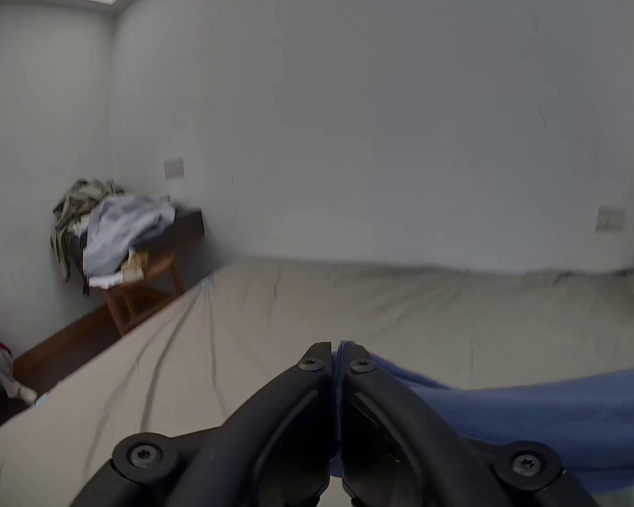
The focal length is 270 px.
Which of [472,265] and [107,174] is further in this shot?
[107,174]

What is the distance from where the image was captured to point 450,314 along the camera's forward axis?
768 millimetres

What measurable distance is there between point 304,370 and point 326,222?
1086 mm

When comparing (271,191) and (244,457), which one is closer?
(244,457)

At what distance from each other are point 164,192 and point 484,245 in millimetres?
1716

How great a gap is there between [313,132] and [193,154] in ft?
2.303

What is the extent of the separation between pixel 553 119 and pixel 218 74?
1.484 metres

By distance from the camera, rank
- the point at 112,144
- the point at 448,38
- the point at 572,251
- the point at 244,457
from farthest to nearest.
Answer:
the point at 112,144, the point at 572,251, the point at 448,38, the point at 244,457

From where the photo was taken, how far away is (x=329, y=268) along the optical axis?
1.157 metres

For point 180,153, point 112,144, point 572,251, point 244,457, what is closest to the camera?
point 244,457

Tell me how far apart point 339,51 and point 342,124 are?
30.7cm

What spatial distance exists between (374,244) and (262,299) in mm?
501

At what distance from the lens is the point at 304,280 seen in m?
1.079

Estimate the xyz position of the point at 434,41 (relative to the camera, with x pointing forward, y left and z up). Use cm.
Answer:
(73.0, -42.0, 77.1)

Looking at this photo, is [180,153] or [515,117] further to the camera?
[180,153]

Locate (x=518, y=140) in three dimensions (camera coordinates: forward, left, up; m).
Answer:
(0.751, -0.732, 0.400)

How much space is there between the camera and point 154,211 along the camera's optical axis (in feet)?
3.618

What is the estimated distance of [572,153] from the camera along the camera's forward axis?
672mm

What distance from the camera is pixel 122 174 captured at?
1.622 m

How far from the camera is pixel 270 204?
123.4 cm

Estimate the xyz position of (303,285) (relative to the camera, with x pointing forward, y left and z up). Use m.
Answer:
(1.046, 0.054, -0.122)

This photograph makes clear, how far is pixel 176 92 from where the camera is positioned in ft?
3.986

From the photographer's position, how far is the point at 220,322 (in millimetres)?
838
